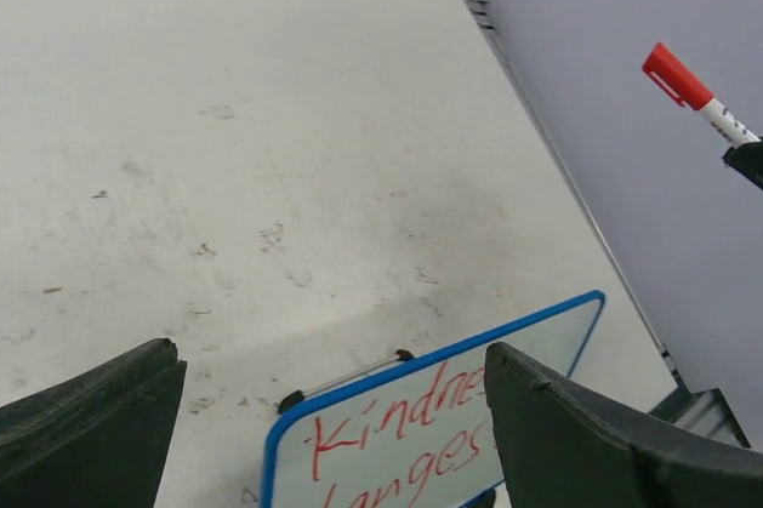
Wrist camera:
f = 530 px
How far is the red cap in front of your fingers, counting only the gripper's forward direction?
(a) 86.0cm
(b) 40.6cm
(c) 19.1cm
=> (c) 19.1cm
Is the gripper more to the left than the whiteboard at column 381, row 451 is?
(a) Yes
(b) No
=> (a) Yes
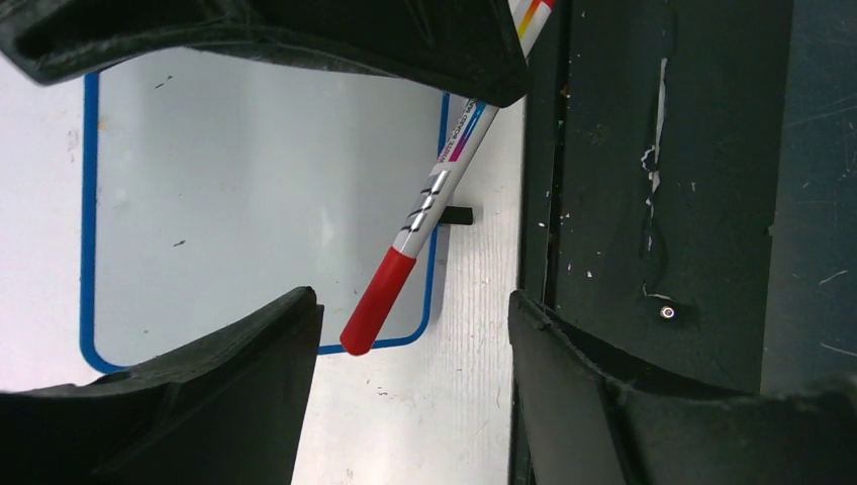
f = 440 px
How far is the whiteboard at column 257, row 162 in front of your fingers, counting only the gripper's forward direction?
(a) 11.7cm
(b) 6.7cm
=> (a) 11.7cm
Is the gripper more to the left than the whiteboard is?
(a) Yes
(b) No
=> (b) No
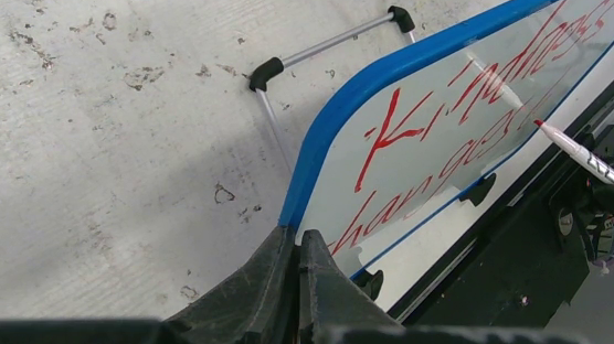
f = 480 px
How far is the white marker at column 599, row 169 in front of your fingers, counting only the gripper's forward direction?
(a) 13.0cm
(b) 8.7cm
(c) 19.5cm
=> (a) 13.0cm
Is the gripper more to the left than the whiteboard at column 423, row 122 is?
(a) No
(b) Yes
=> (b) Yes
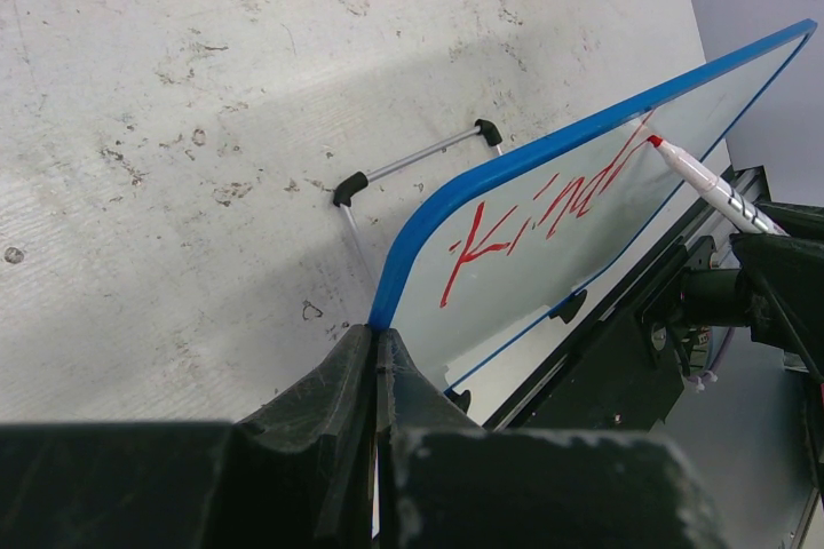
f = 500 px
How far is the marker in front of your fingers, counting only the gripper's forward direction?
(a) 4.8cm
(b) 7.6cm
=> (b) 7.6cm
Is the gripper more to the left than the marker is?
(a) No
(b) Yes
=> (b) Yes
